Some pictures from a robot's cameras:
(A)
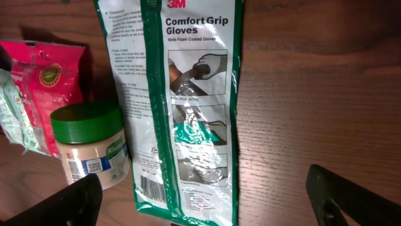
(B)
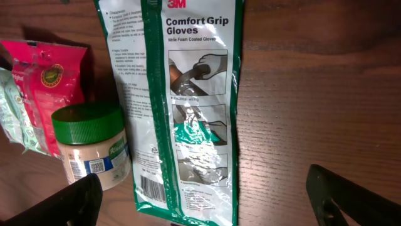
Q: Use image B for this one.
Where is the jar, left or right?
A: left
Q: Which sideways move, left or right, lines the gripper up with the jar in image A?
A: left
